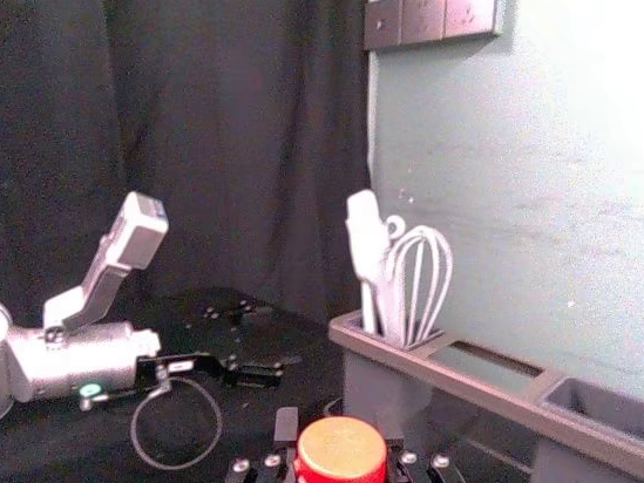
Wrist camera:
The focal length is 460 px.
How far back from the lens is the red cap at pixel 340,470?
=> roughly 12.6 cm
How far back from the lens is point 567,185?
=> roughly 75.9 cm
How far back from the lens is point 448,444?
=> roughly 47.5 cm
